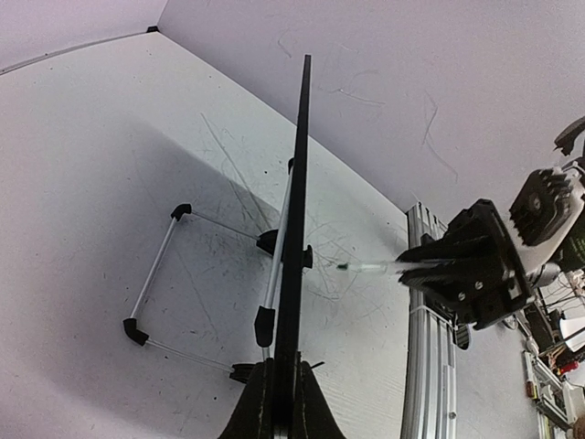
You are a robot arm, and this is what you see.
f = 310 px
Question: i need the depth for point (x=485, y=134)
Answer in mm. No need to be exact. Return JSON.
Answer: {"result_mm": 546}

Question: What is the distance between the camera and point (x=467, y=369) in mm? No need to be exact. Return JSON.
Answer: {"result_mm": 439}

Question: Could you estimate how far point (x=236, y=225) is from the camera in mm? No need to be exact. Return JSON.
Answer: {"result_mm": 371}

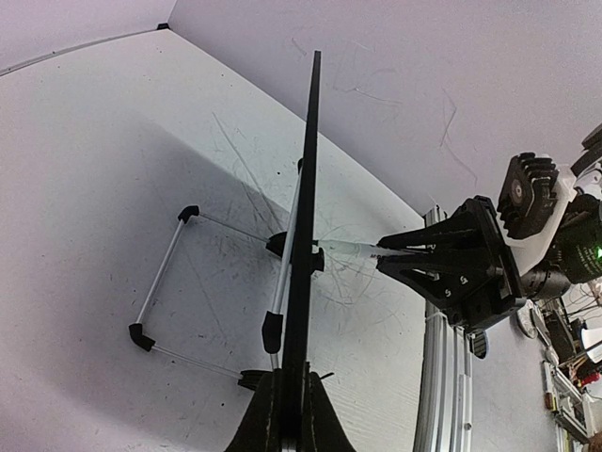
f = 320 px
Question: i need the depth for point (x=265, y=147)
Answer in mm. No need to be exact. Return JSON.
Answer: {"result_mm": 496}

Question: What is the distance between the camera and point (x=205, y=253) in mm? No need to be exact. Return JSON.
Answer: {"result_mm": 319}

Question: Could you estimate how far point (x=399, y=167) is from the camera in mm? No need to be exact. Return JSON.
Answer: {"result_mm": 652}

